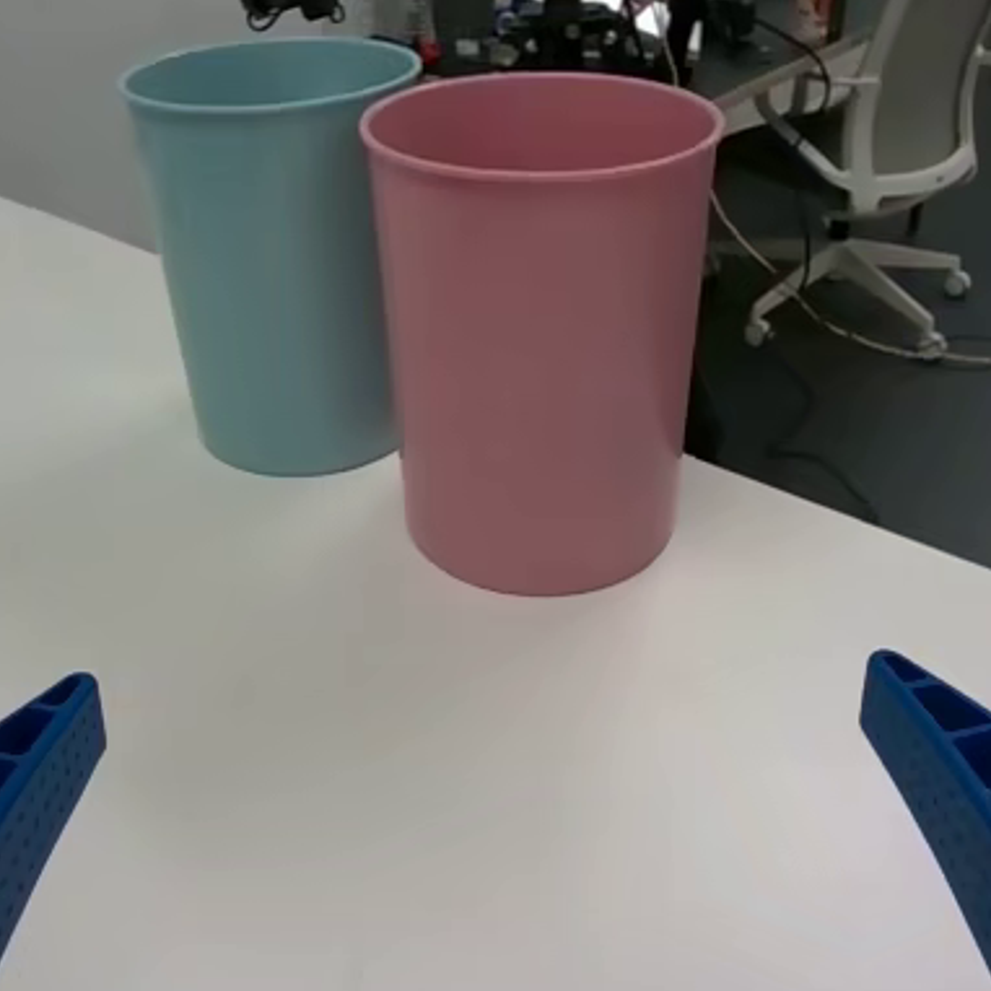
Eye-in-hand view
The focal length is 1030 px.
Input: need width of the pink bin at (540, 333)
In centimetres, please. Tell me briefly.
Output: 14.1 centimeters wide.
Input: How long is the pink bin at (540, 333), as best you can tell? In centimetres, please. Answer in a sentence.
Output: I'd guess 26.7 centimeters.
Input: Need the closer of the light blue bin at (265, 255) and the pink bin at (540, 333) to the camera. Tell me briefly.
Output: Should be the pink bin.
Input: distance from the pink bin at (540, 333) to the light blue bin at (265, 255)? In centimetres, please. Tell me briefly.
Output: Approximately 17.6 centimeters.
